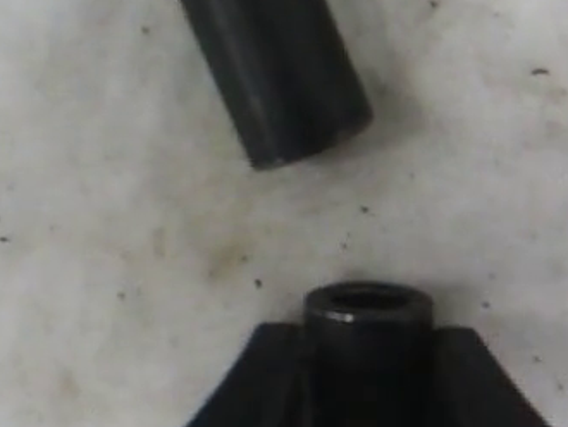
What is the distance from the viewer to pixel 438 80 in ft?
0.39

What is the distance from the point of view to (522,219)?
123mm

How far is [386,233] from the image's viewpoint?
124 millimetres

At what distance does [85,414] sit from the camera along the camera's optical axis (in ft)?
0.43

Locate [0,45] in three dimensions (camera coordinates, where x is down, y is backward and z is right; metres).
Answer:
(-0.023, -0.120, -0.039)

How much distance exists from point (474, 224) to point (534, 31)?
1.15 inches

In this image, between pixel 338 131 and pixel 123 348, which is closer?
pixel 338 131

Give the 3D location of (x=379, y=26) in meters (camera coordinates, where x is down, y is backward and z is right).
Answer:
(-0.026, -0.118, 0.013)

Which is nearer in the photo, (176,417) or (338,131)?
(338,131)

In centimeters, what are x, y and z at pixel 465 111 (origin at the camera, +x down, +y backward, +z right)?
(-1.5, -12.0, 2.6)

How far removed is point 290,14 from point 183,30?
2.1 centimetres

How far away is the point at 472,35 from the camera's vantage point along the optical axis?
0.12m

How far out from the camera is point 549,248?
123 mm

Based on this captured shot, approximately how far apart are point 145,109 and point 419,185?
0.04 m

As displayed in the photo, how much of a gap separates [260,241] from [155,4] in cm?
3.7

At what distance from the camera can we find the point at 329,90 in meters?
0.11

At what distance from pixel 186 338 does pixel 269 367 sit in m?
0.03

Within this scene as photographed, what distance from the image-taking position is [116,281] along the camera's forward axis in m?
0.13

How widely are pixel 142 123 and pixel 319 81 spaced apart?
0.03 m

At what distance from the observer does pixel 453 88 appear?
119 millimetres
